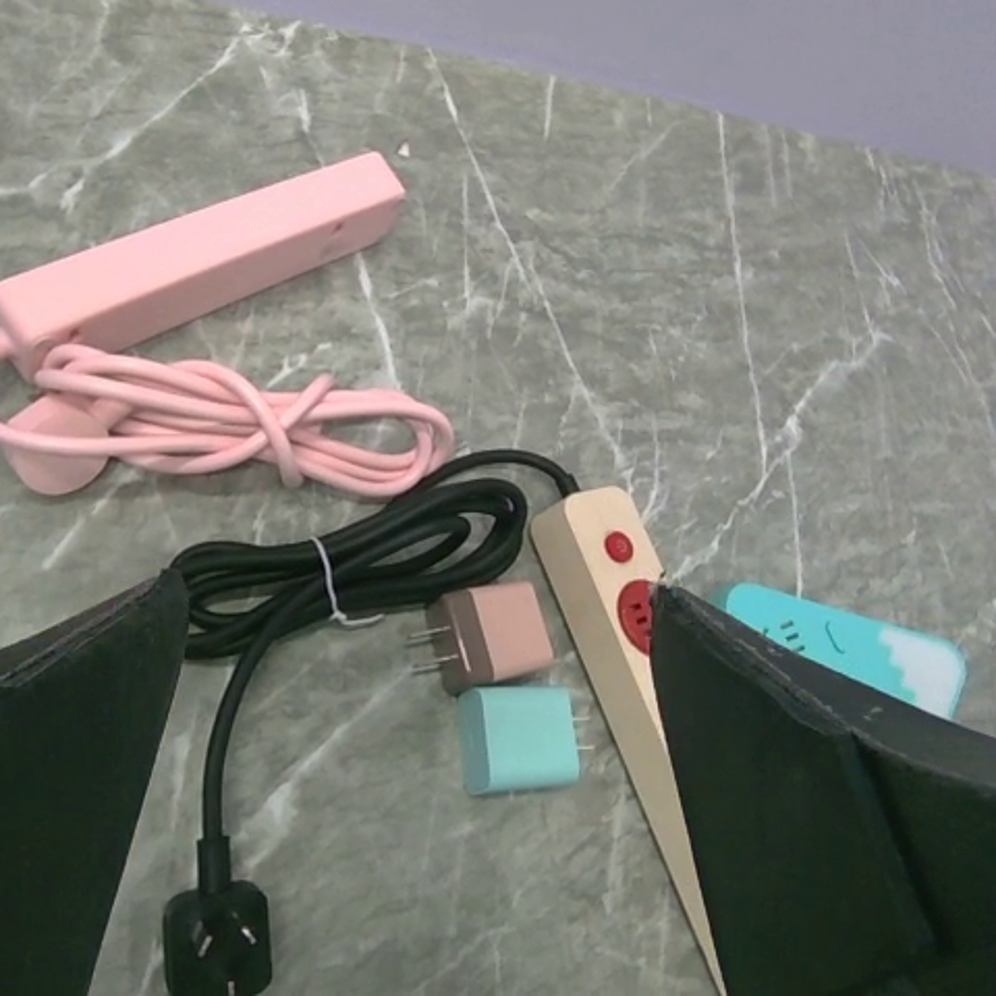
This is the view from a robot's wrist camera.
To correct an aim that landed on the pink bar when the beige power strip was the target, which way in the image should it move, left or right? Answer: right
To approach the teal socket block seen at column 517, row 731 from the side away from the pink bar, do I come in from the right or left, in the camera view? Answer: right
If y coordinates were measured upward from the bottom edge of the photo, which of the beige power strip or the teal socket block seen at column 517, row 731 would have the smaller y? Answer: the teal socket block
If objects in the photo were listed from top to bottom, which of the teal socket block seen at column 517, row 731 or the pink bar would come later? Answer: the teal socket block
